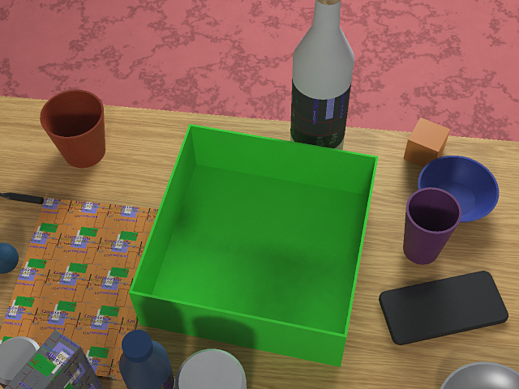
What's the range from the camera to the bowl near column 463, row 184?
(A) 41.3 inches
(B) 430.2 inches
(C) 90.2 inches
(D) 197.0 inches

A

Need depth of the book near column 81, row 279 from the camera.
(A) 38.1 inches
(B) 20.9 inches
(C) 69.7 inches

A

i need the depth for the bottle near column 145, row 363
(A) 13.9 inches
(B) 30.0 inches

B

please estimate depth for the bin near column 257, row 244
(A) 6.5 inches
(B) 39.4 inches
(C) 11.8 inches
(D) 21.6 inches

B

